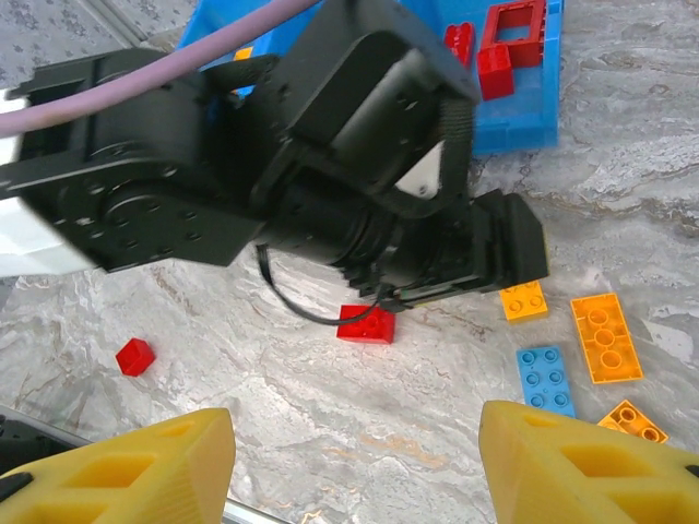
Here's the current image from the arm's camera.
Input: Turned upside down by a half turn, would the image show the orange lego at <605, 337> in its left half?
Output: Yes.
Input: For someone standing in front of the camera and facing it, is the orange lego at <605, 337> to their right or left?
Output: Left.
